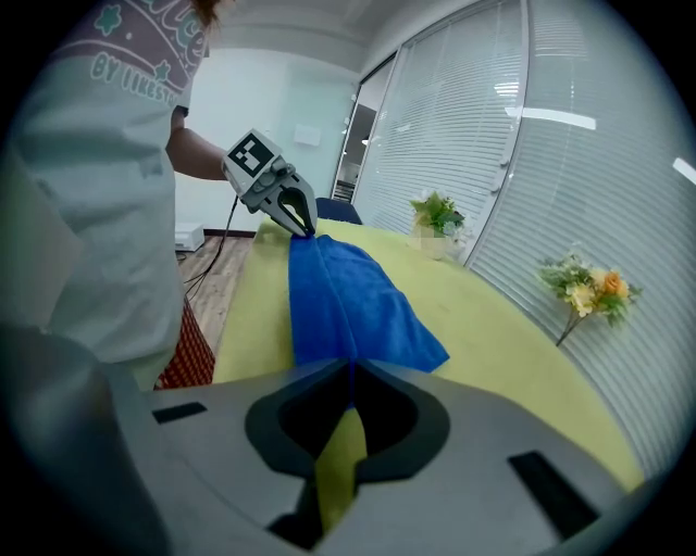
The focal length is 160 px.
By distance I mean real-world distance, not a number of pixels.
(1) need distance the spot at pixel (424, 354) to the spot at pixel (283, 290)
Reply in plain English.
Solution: Taking depth into account, the spot at pixel (424, 354) and the spot at pixel (283, 290) are 16.5 centimetres apart.
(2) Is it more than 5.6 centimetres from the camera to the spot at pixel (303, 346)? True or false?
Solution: True.
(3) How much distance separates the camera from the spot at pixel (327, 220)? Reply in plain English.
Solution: Along the camera's viewing axis, the spot at pixel (327, 220) is 51.2 centimetres out.
